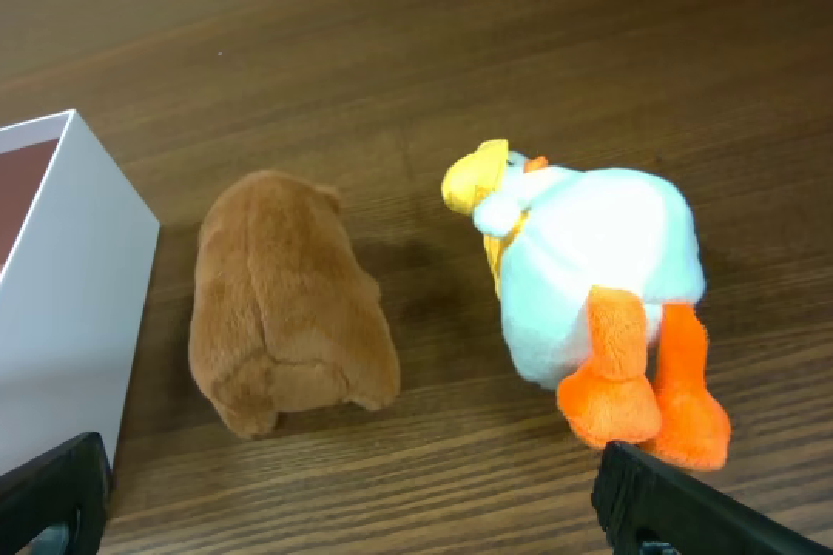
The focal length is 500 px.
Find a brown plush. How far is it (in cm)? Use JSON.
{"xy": [292, 349], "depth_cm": 17.7}
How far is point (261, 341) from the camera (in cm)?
17.7
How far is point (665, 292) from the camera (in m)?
0.16
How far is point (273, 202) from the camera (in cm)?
19.9
